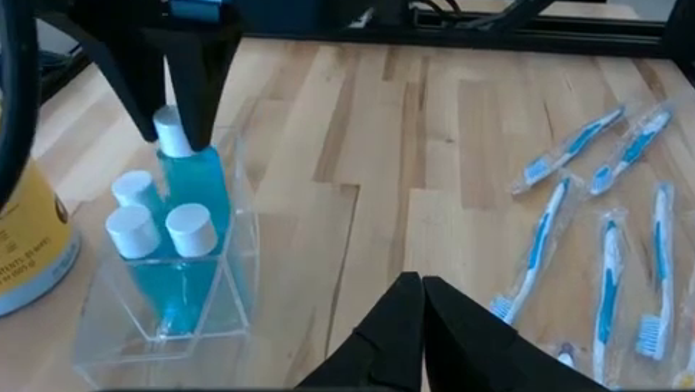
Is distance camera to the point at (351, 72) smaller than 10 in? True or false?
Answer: false
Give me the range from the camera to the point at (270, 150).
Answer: Somewhere near 17.8 in.
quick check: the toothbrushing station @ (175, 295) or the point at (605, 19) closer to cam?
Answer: It's the toothbrushing station @ (175, 295).
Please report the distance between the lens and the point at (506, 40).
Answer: I'd say 23.1 in.
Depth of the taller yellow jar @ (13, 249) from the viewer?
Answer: Estimated at 12.0 in.
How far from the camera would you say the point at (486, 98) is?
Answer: Close to 20.0 in.
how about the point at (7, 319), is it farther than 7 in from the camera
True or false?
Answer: true
